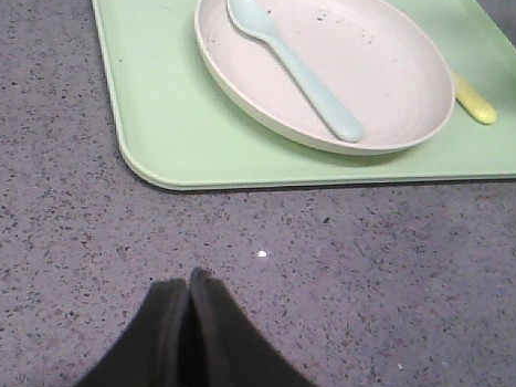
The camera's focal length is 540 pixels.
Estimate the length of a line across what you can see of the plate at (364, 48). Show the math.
True span ≈ 19.4 cm
Edge pixels: (199, 1), (444, 123)
Span in the image = √((444 - 199)² + (123 - 1)²) = 274 px
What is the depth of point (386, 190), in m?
0.36
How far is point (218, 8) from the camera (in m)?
0.42
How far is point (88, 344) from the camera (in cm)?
25.6
